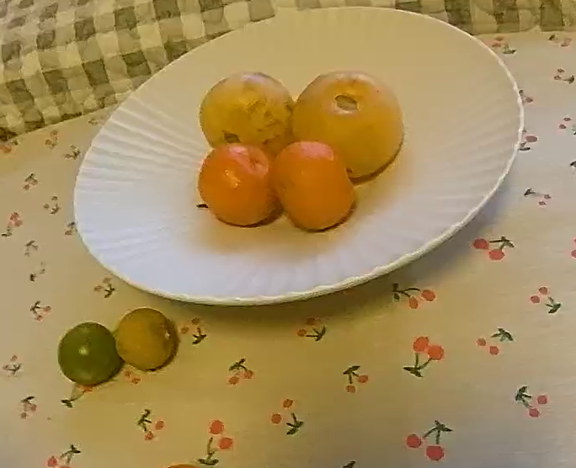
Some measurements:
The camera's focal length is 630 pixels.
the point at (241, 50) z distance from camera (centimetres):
36
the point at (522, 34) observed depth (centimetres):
36
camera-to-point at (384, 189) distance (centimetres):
28
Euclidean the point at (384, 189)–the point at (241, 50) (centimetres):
13
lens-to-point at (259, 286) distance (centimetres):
23
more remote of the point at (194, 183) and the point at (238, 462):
point at (194, 183)
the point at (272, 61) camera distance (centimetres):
35
